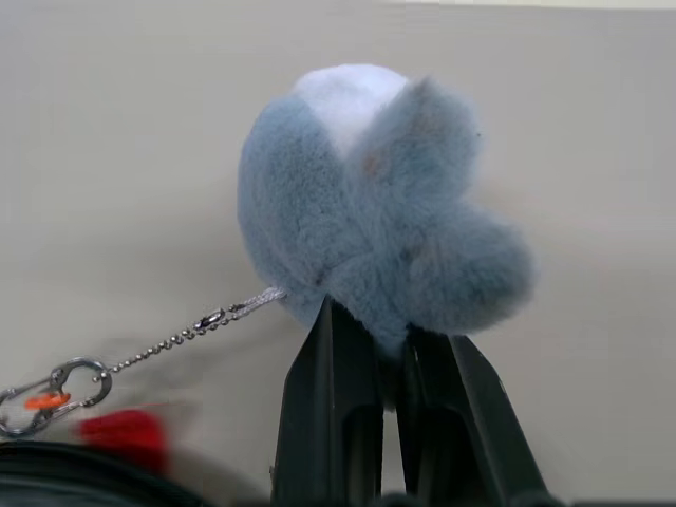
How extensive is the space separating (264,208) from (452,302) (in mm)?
46

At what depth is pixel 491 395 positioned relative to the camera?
62mm

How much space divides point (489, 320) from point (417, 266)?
0.01 metres

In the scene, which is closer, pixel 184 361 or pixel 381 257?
pixel 381 257

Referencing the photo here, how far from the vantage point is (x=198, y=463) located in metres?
0.13

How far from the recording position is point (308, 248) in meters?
0.08

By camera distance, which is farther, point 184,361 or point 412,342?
point 184,361

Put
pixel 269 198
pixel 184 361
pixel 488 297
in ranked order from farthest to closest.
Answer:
pixel 184 361 > pixel 269 198 > pixel 488 297

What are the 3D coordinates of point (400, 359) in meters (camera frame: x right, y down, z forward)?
(0.012, 0.018, 0.069)

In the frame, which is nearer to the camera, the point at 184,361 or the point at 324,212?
the point at 324,212

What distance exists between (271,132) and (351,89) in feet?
0.07

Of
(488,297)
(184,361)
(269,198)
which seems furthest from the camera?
(184,361)

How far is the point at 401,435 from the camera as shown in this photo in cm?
7.0

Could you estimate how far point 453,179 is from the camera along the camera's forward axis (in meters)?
0.07

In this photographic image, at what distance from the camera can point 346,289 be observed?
73mm

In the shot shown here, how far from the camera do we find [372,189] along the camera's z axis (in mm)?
70

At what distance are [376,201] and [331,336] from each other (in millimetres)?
24

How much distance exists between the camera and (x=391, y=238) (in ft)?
0.22

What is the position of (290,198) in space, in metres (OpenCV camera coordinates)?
(-0.008, -0.011, 0.084)

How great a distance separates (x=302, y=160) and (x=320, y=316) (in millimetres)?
31

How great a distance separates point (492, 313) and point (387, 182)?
0.03 meters

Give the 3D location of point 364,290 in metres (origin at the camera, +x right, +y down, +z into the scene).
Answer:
(0.006, 0.006, 0.071)

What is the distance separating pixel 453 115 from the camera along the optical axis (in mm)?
65
